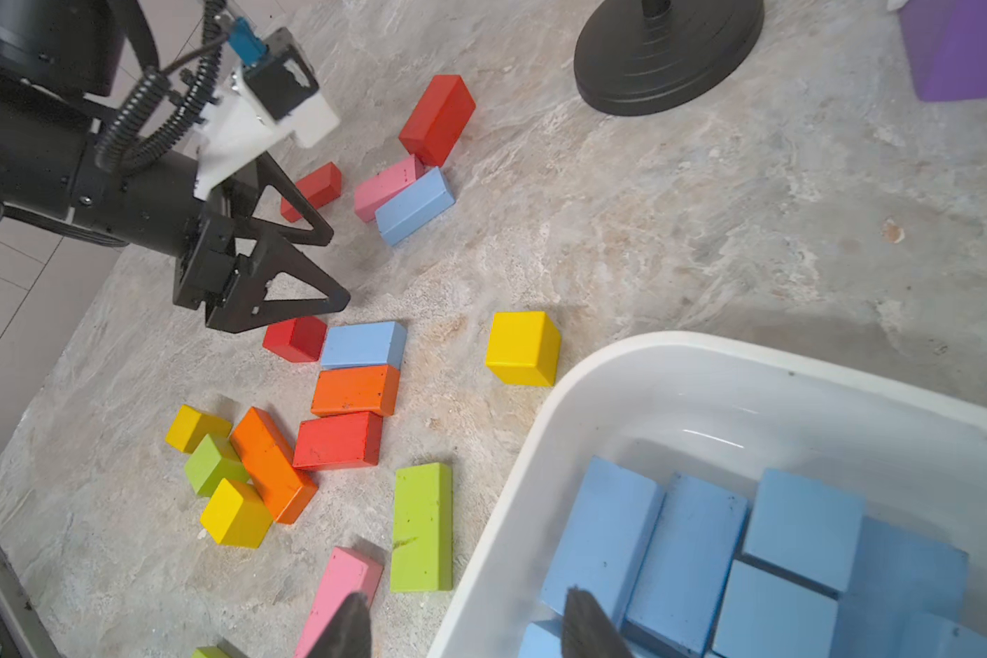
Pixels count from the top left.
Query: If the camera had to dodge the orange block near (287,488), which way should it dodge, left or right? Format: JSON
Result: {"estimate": "right"}
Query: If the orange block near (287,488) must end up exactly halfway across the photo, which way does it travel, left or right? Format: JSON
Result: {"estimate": "right"}
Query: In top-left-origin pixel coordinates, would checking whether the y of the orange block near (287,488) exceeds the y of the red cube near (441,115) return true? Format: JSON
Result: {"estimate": "yes"}
